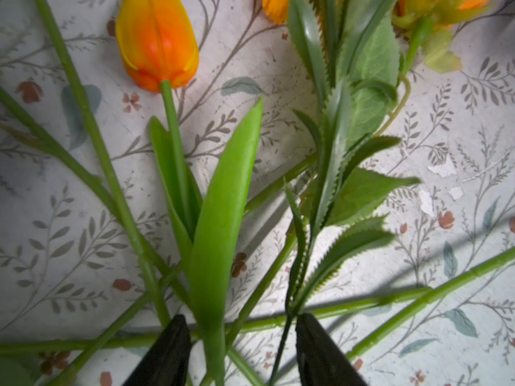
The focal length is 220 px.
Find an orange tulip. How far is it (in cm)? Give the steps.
Location: (157, 41)
Opposite edges: (121, 52), (193, 32)
Span in the image = sqrt((193 - 121)^2 + (52 - 32)^2) = 75 px
Physical span ≈ 3.4 cm
Depth = focal length * physical span / span in the image = 220 * 3.4 / 75 = 10.0 cm
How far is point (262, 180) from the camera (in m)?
0.13
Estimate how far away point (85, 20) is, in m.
0.12
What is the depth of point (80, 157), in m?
0.12
